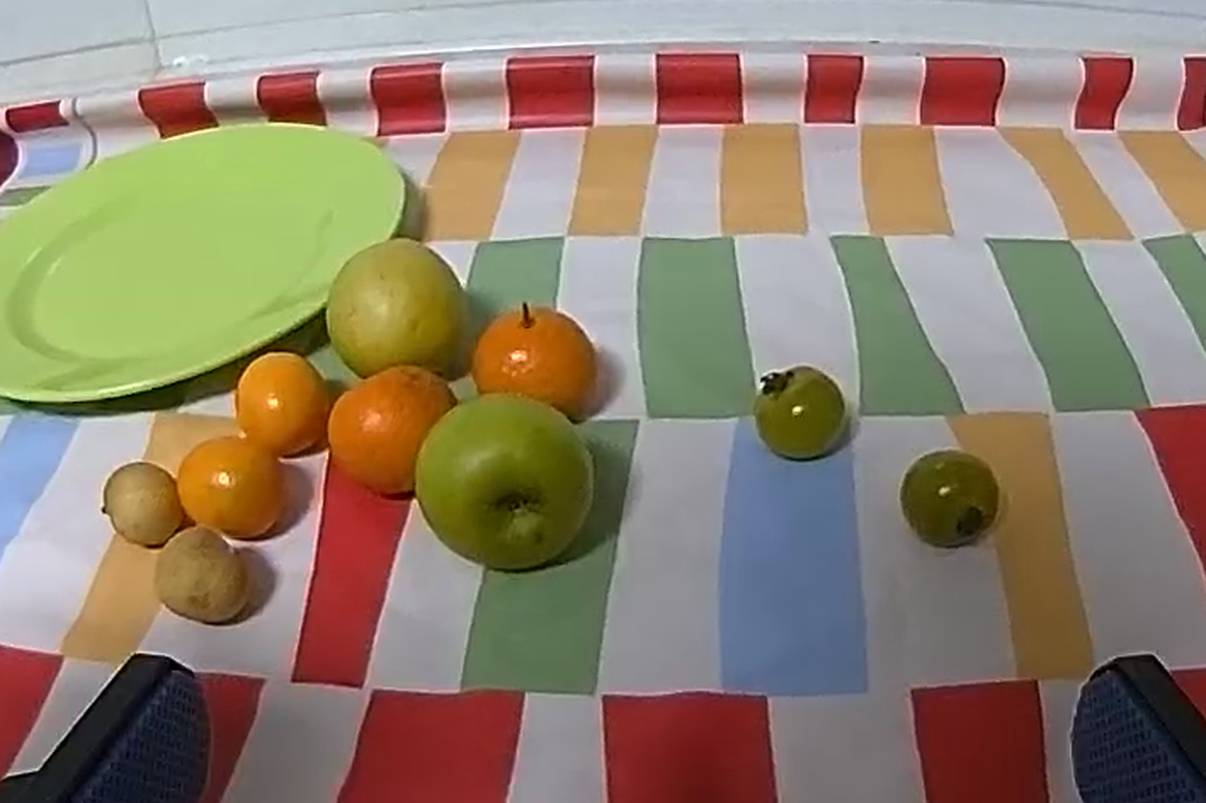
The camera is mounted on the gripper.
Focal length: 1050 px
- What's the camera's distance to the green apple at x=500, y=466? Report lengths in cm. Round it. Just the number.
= 28
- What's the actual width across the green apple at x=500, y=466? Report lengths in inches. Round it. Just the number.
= 2
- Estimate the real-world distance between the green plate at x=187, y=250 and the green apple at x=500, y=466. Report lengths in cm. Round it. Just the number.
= 25
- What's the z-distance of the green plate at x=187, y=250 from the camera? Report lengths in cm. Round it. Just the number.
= 44
